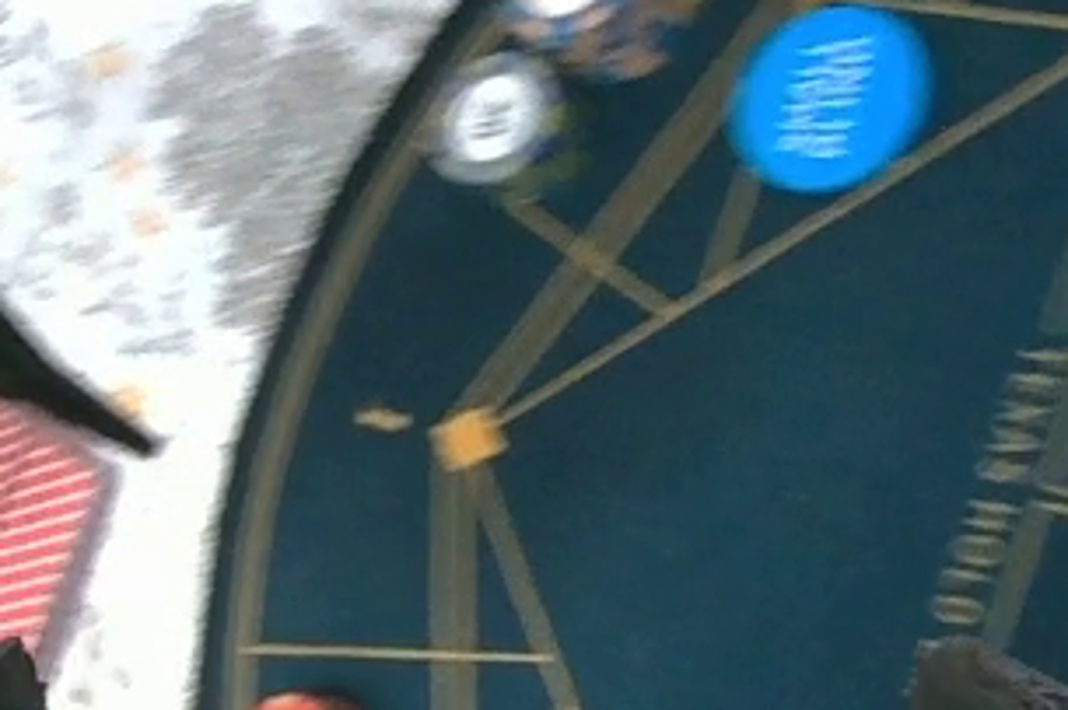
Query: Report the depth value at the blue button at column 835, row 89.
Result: approx. 39 cm
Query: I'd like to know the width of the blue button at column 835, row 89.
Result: approx. 5 cm
